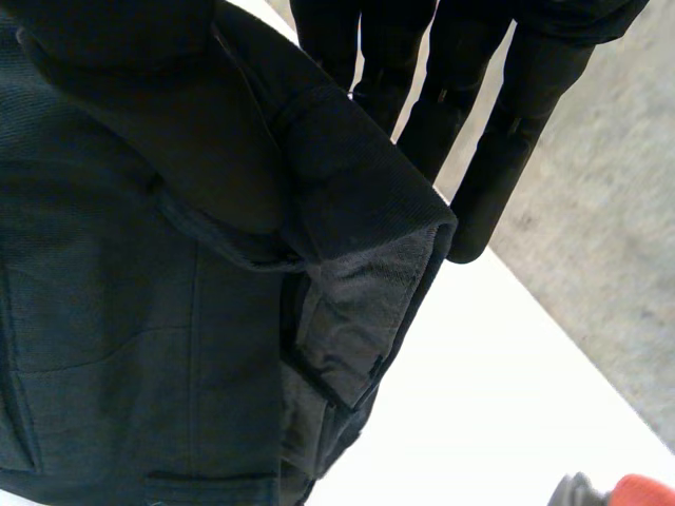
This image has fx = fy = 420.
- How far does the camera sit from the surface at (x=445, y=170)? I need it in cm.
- 72.0cm
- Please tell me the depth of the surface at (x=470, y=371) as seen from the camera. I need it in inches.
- 17.8in
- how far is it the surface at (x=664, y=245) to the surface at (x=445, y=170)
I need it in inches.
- 12.9in
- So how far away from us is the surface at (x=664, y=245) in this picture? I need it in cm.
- 54.1cm
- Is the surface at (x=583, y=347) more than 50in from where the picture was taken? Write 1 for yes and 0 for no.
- 0
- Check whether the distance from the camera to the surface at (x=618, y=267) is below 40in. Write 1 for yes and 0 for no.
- 1
